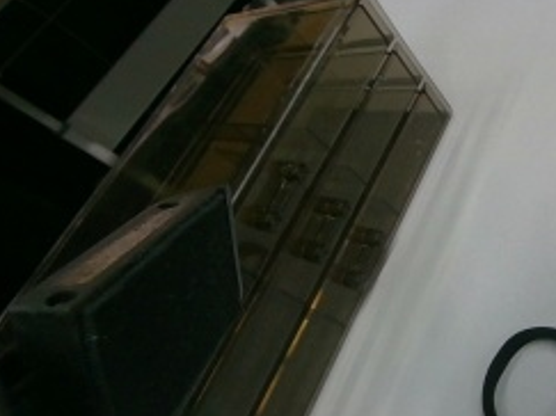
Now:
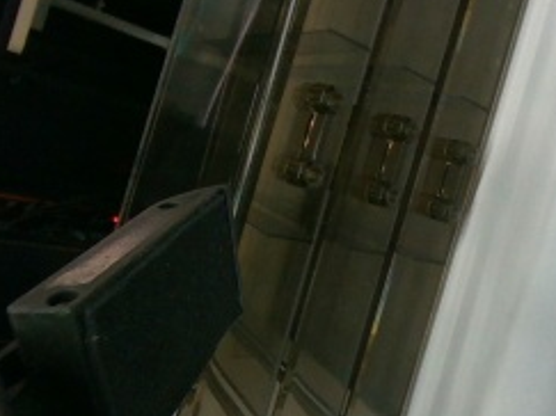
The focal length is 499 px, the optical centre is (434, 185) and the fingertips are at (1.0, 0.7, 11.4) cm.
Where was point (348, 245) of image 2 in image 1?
[280, 289]
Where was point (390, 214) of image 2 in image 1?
[317, 269]
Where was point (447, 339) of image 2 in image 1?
[336, 392]
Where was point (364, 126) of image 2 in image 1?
[311, 203]
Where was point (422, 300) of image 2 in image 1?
[321, 356]
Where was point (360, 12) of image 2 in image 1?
[328, 124]
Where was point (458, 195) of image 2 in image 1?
[368, 270]
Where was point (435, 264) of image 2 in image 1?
[339, 324]
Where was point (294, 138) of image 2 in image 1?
[262, 197]
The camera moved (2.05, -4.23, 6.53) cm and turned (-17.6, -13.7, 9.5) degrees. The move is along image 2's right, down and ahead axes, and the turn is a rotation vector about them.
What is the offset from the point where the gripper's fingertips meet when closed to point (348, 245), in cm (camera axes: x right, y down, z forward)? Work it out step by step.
Same point in image 1: (280, 289)
Lens distortion: small
Corrected for the turn = (280, 289) rotated by (17.6, 13.7, -9.5) degrees = (412, 146)
Parallax in y = 146 - 245 = -99 px
Pixels from centre = 146 - 185 = -39 px
Depth = (focal length × move down - pixels from centre × move ahead) / parallax = (499 × (-4.23) - (-39) × 6.53) / (-99) = (-2110.77 - (-254.67)) / (-99) = -1856.1 / (-99) = 18.7 cm
Right of the camera = (x - centre x) × depth / focal length = (348 - 434) × 18.7 / 499 = -3.2 cm
Down from the camera = (y - centre y) × depth / focal length = (245 - 185) × 18.7 / 499 = 2.2 cm
From the fingertips = (right, down, depth) - fingertips = (-3.2, 2.2, 18.7) - (1.0, 0.7, 11.4) = (-4.2, 1.5, 7.3) cm
Between the fingers? no
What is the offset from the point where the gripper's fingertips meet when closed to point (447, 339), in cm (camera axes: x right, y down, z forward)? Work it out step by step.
Same point in image 1: (336, 392)
Lens distortion: small
Corrected for the turn = (336, 392) rotated by (17.6, 13.7, -9.5) degrees = (480, 229)
Parallax in y = 229 - 339 = -110 px
Pixels from centre = 229 - 185 = 44 px
Depth = (focal length × move down - pixels from centre × move ahead) / parallax = (499 × (-4.23) - 44 × 6.53) / (-110) = (-2110.77 - 287.32) / (-110) = -2398.09 / (-110) = 21.8 cm
Right of the camera = (x - centre x) × depth / focal length = (447 - 434) × 21.8 / 499 = 0.6 cm
Down from the camera = (y - centre y) × depth / focal length = (339 - 185) × 21.8 / 499 = 6.7 cm
From the fingertips = (right, down, depth) - fingertips = (0.6, 6.7, 21.8) - (1.0, 0.7, 11.4) = (-0.4, 6.0, 10.4) cm
Between the fingers? no
